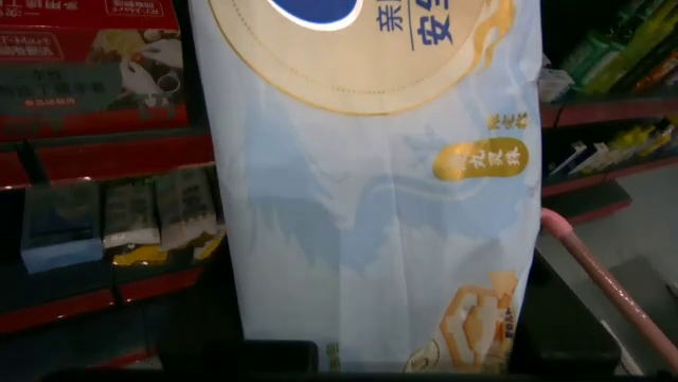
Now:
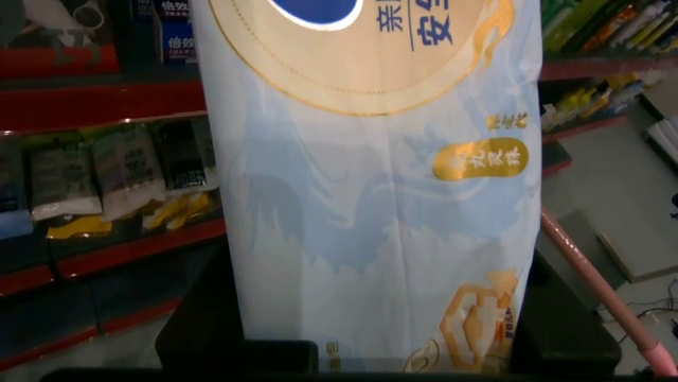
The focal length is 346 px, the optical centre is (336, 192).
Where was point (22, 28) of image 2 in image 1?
[118, 94]
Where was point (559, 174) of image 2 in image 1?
[616, 215]
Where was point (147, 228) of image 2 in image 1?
[197, 259]
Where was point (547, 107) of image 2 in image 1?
[598, 146]
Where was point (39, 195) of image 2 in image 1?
[110, 225]
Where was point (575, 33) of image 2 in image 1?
[625, 74]
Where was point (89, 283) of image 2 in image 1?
[142, 307]
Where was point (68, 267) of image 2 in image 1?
[127, 292]
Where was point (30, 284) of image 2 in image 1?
[95, 306]
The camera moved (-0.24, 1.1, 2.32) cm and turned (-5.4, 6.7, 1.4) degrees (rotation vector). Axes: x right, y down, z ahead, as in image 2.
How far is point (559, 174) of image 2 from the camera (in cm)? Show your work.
Same point in image 1: (616, 215)
Lens distortion: small
Corrected for the turn = (616, 215) rotated by (5.4, -6.7, -1.4) degrees = (554, 176)
Shift in x = 554 - 559 = -5 px, too small to triangulate
Depth: about 191.2 cm
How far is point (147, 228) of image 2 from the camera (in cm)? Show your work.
Same point in image 1: (197, 259)
Lens distortion: small
Corrected for the turn = (197, 259) rotated by (5.4, -6.7, -1.4) degrees = (151, 232)
Shift in x = 151 - 147 = 4 px, too small to triangulate
Depth: about 64.7 cm
